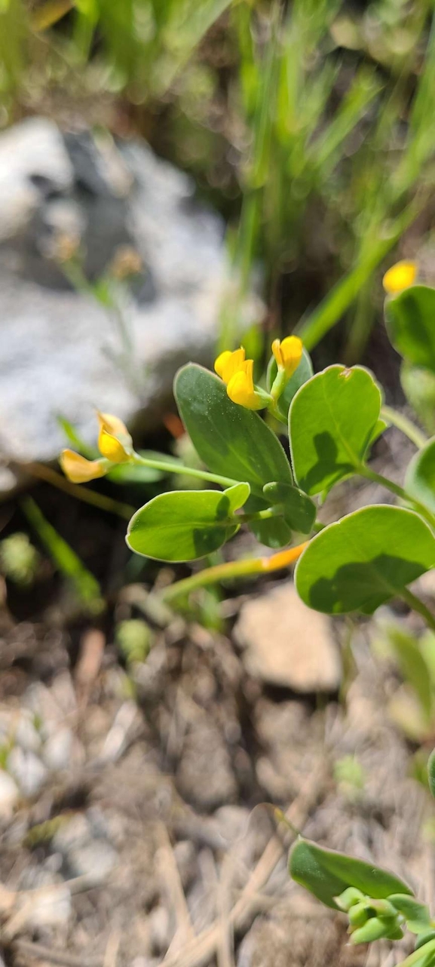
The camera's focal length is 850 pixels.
Are the camera and the stone at 288,642 separated by more than 40 cm?
no
What is the distance between the camera and the yellow flower at 107,449? Measure in cm.
14.1 cm
Tell me which of the surface at 4,824 and the green leaf at 228,431 sits nearer to the lens.
the green leaf at 228,431
What distance is the plant stalk at 233,572 from the camera at? Measure in cm.
18.5 cm
I'm wondering how far the yellow flower at 107,449 is from the plant stalk at 233,572. Measure in cm.
5.5 cm
